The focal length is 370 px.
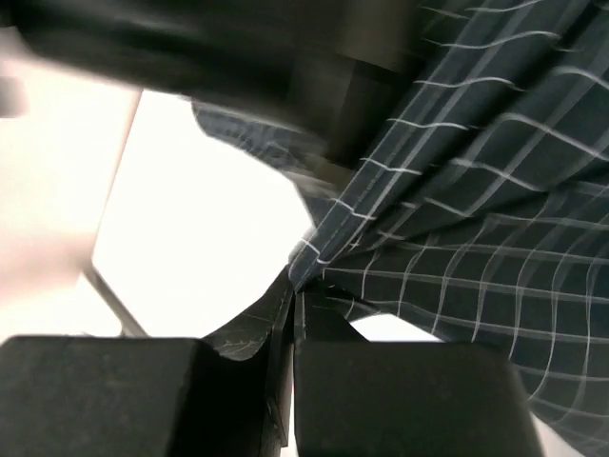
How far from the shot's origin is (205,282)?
1.562 ft

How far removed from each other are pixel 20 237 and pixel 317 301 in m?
0.690

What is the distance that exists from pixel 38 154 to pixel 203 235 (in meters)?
0.324

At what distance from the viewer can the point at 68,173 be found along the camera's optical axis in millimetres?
617

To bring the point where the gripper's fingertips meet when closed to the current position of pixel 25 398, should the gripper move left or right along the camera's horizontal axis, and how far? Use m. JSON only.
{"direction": "left", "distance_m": 0.018}

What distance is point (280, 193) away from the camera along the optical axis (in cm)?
41.5

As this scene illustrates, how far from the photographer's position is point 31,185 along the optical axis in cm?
58.7

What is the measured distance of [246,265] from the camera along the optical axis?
0.432 metres

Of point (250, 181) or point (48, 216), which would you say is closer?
point (250, 181)

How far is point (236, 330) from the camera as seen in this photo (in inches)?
3.29

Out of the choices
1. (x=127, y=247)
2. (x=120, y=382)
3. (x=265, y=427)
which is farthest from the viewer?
(x=127, y=247)

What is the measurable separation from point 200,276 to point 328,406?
0.479 meters

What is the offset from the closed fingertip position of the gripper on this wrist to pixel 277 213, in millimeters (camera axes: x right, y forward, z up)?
(-35, 264, 35)

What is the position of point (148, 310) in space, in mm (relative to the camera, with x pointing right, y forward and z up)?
(-243, 548, -121)

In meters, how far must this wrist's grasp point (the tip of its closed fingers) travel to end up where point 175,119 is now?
0.502

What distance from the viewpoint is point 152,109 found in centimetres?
61.4

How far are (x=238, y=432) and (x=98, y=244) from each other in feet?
2.406

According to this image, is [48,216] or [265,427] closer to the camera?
[265,427]

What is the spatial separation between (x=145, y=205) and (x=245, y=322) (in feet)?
1.855

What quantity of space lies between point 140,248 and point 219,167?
0.696 feet

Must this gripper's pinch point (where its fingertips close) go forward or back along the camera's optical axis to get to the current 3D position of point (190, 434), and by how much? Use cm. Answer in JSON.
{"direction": "back", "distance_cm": 11.5}

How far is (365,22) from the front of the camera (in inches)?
4.71

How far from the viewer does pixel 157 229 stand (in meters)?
0.560

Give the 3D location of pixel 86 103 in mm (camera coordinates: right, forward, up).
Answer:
(-369, 599, 202)

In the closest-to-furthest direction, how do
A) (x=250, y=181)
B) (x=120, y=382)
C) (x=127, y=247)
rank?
(x=120, y=382)
(x=250, y=181)
(x=127, y=247)

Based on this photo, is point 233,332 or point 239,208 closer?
point 233,332

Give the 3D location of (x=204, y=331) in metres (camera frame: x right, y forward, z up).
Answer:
(-0.137, 0.466, -0.129)
